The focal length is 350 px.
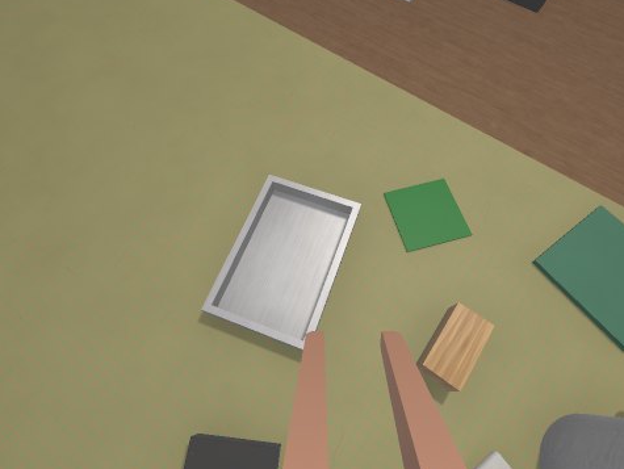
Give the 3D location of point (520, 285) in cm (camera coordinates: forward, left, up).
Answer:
(32.9, -19.8, -4.9)

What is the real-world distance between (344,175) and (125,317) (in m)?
0.257

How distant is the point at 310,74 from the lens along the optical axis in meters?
0.442

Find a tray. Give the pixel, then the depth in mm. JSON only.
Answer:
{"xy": [284, 262], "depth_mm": 338}

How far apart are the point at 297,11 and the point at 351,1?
11.74 inches

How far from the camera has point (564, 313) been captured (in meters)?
0.319

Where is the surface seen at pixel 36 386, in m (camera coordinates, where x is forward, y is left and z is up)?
(0.298, 0.235, -0.130)

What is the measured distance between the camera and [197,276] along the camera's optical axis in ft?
1.102

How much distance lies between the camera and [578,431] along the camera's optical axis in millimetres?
251

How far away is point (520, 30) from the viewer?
1.779m

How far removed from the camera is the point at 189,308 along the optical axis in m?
0.324

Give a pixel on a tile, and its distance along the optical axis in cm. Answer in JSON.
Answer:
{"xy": [426, 214], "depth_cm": 35.8}

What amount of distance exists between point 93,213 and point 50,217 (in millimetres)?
44

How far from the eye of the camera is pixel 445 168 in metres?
0.383

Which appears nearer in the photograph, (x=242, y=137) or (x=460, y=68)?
(x=242, y=137)

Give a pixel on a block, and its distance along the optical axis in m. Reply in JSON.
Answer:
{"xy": [455, 347], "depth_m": 0.283}

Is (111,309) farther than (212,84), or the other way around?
(212,84)

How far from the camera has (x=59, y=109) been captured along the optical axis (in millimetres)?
421

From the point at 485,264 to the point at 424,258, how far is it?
2.29 inches

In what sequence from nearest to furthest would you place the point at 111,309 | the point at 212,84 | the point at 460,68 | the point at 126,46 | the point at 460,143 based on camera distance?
the point at 111,309 < the point at 460,143 < the point at 212,84 < the point at 126,46 < the point at 460,68
